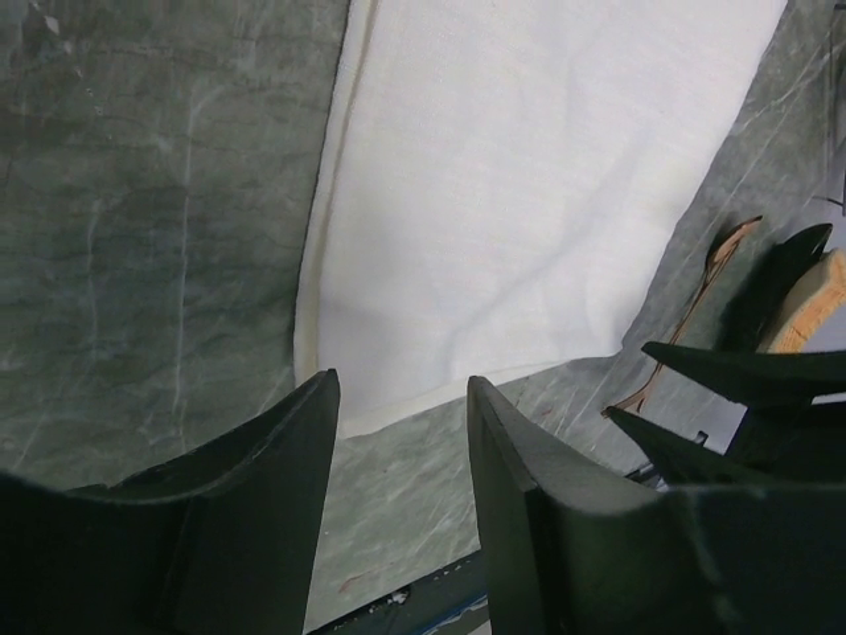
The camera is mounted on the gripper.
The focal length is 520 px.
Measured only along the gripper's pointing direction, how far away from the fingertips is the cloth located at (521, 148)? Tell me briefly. 11.0 centimeters or so.
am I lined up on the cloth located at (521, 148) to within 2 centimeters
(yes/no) no
